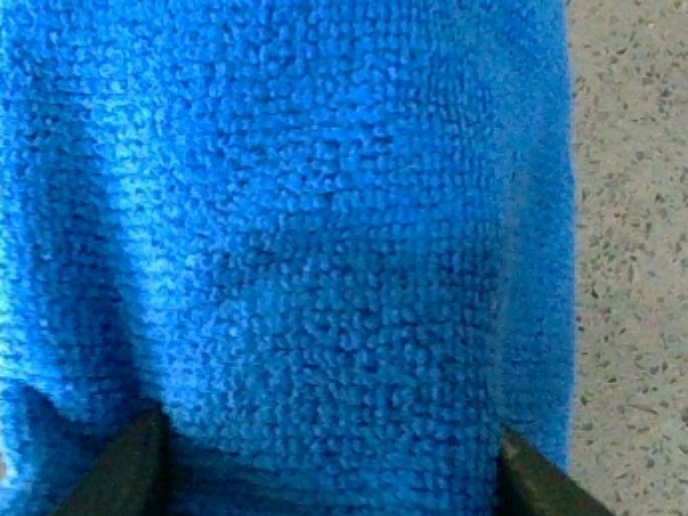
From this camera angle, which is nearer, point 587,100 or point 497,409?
point 497,409

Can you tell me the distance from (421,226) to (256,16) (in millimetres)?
31

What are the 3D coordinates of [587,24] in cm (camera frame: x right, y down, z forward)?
(7.5, -7.3, 26.2)

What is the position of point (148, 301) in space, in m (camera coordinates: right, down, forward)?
(-0.024, 0.005, 0.094)

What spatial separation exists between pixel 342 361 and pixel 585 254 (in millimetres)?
177

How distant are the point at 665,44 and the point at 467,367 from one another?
0.207 metres

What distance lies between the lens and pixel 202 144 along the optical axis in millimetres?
92

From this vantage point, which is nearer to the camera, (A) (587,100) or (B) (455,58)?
(B) (455,58)

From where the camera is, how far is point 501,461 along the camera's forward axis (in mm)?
88

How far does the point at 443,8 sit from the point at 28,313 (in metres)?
0.063

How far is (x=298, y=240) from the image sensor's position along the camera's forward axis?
8.9 centimetres

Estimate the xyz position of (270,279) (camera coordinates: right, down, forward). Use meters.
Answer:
(-0.008, 0.002, 0.088)

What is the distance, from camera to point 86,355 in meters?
0.094

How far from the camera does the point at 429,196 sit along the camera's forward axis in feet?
0.296

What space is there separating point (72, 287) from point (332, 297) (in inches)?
1.31

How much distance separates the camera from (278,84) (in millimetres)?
93

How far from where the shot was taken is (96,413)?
0.094 meters

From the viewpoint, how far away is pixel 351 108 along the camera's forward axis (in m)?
0.092

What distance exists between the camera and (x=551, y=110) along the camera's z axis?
0.120 metres

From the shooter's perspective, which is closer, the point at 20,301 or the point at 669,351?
the point at 20,301
